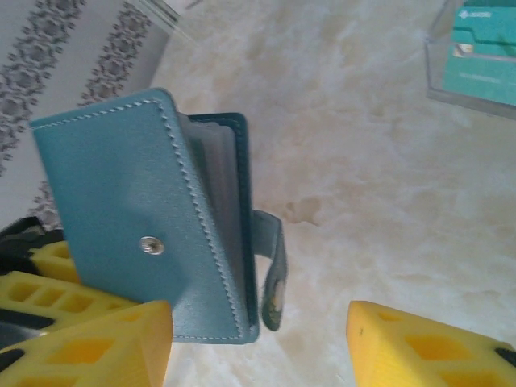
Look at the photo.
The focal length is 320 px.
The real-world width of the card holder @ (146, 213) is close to 0.078 meters.
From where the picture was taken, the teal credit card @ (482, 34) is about 0.198 meters away.
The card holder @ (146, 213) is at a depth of 0.112 meters.
